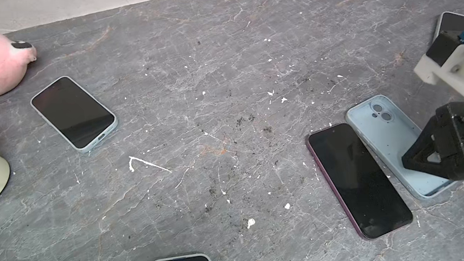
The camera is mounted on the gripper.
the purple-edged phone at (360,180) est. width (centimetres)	7.5
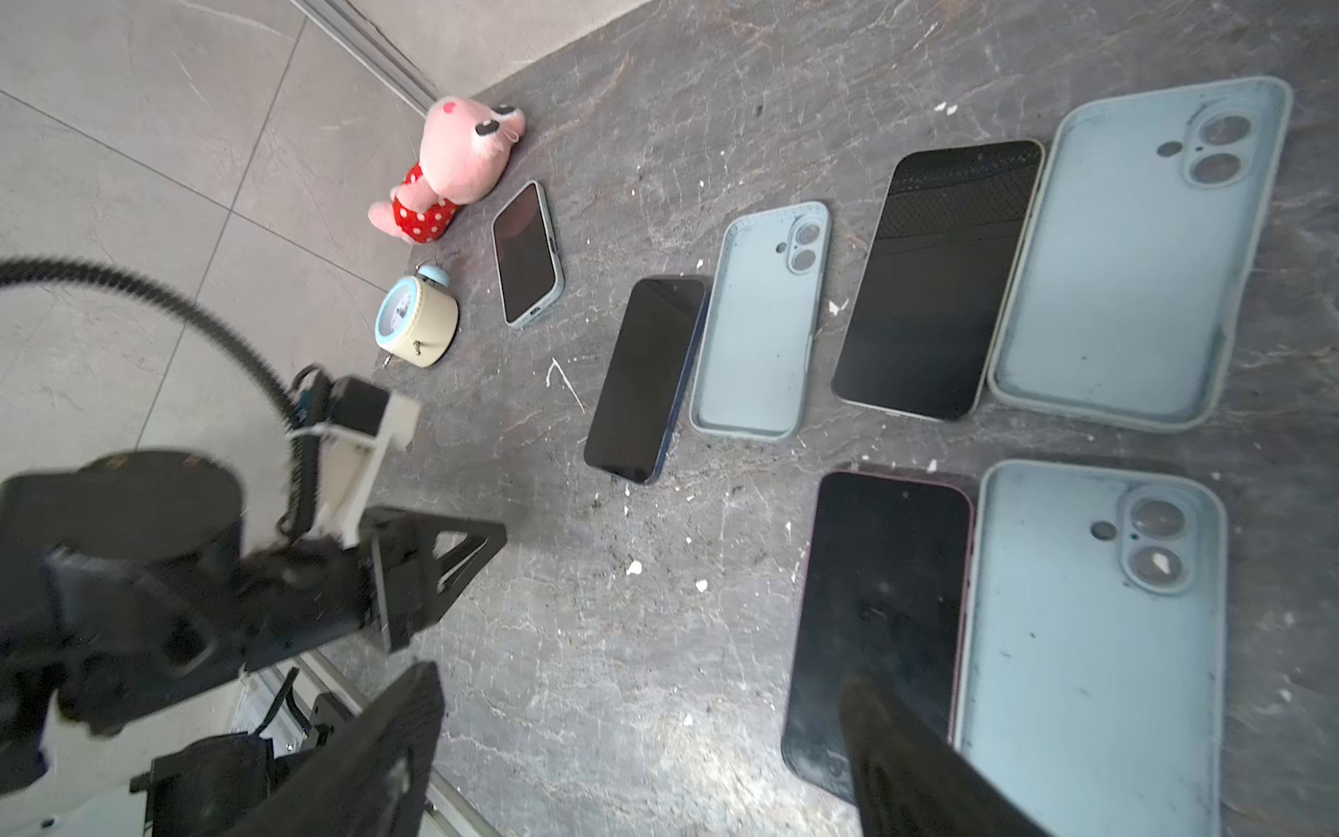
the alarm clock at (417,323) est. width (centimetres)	8.7
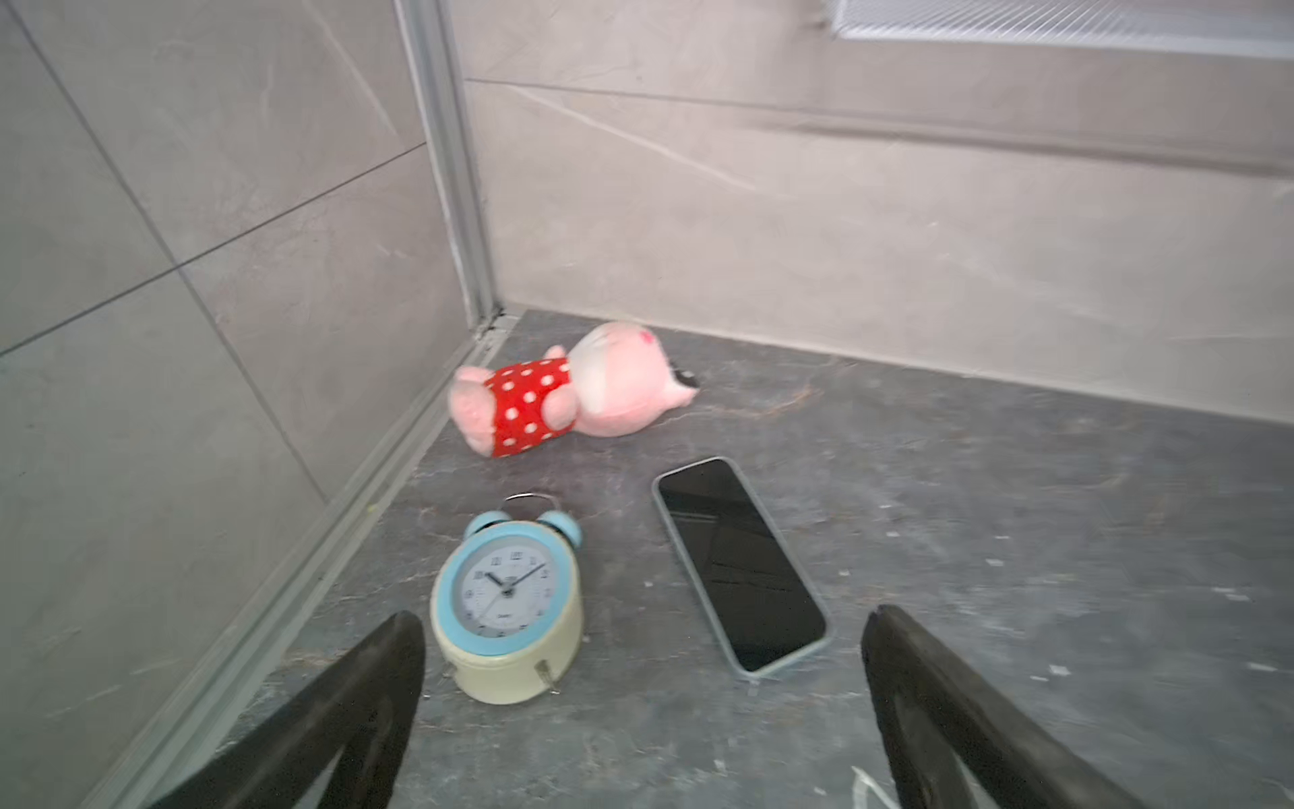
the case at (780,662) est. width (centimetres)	7.3
